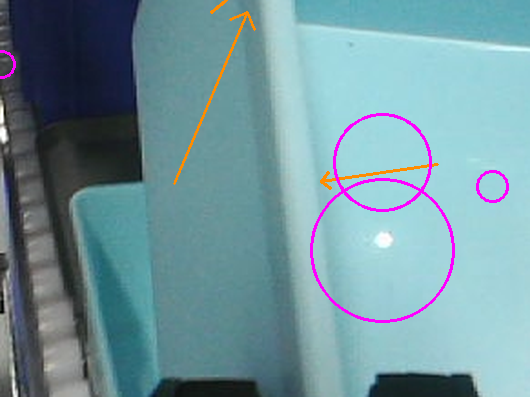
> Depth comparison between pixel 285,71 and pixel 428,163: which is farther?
pixel 428,163
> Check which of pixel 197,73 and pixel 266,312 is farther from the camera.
pixel 197,73
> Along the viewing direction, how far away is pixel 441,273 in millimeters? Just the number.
222
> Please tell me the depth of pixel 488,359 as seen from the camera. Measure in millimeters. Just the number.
215
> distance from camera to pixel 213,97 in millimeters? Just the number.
140
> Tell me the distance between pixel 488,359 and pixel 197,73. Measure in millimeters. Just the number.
108
